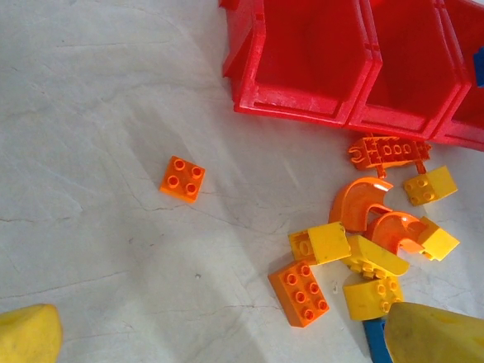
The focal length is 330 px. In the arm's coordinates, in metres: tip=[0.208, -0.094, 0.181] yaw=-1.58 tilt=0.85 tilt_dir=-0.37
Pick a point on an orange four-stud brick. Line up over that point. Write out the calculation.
Orange four-stud brick: at (182, 178)
Spot straight below the gripper: (137, 314)
Error right in the picture ≈ 0.028 m
Error up in the picture ≈ 0.107 m
Picture right, in the arm's axes = (cos(yaw), sin(yaw)) = (cos(-1.58), sin(-1.58)) = (-0.009, -1.000)
Picture up, in the arm's axes = (-sin(yaw), cos(yaw)) = (1.000, -0.009)
Move = error right × picture right + error up × picture up = 0.028 × (-0.009, -1.000) + 0.107 × (1.000, -0.009) = (0.107, -0.029) m
Target = tip + move = (0.208, -0.094) + (0.107, -0.029) = (0.315, -0.123) m
Length of the move = √(0.107² + (-0.029)²) = 0.111 m
Lined up to begin with (within 0.02 m)? 0.111 ≥ 0.02, so no
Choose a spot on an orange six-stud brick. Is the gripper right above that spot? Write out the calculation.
Orange six-stud brick: at (301, 293)
Spot straight below the gripper: (137, 314)
Error right in the picture ≈ 0.130 m
Error up in the picture ≈ 0.015 m
Picture right, in the arm's axes = (cos(yaw), sin(yaw)) = (cos(-1.58), sin(-1.58)) = (-0.009, -1.000)
Picture up, in the arm's axes = (-sin(yaw), cos(yaw)) = (1.000, -0.009)
Move = error right × picture right + error up × picture up = 0.130 × (-0.009, -1.000) + 0.015 × (1.000, -0.009) = (0.014, -0.130) m
Target = tip + move = (0.208, -0.094) + (0.014, -0.130) = (0.222, -0.224) m
Length of the move = √(0.014² + (-0.130)²) = 0.131 m
Lined up (within 0.02 m)? 0.131 ≥ 0.02, so no
